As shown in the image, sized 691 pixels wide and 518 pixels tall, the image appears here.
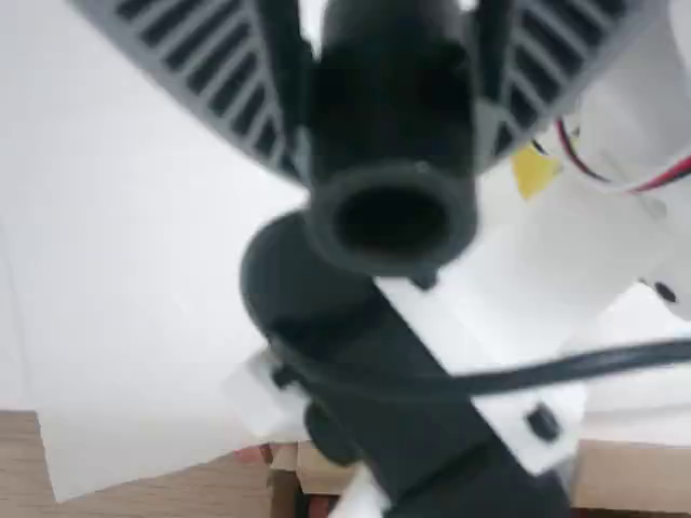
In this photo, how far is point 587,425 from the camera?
259mm

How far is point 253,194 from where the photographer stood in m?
0.323

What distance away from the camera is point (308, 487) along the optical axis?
0.296 metres

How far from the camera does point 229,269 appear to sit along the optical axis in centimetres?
32.1

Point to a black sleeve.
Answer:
[394, 183]

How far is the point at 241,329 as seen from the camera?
1.032 ft

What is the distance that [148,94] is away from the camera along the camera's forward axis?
0.353 metres
